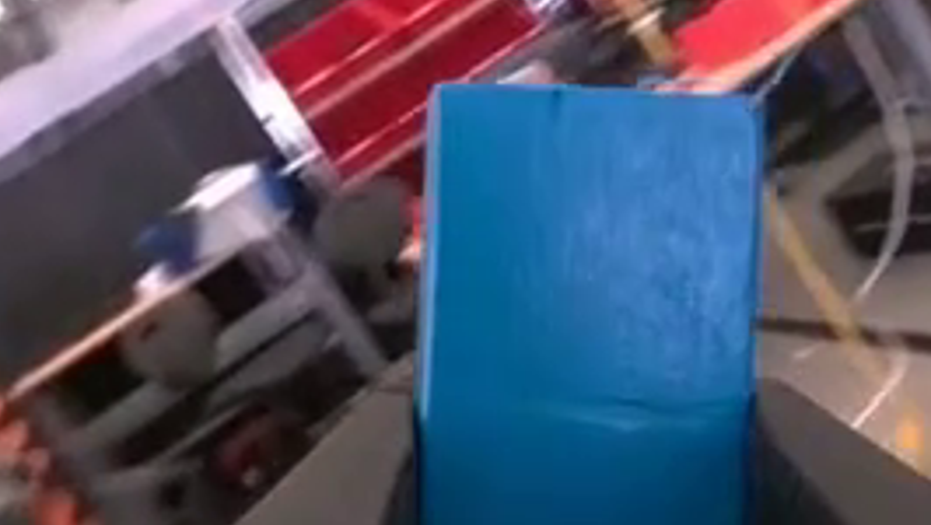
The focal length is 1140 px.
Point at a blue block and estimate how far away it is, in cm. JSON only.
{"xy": [589, 449], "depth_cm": 9.5}
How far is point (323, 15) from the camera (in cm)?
428.2
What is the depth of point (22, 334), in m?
4.252
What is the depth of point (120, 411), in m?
3.707
